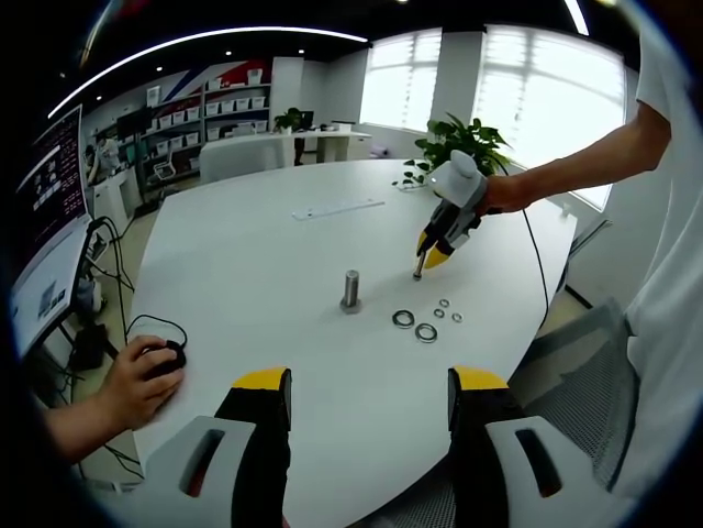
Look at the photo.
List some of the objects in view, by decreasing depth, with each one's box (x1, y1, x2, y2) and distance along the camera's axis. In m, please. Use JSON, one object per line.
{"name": "white storage bin", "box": [207, 102, 220, 116], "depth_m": 2.903}
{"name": "green potted plant", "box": [402, 113, 510, 185], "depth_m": 0.801}

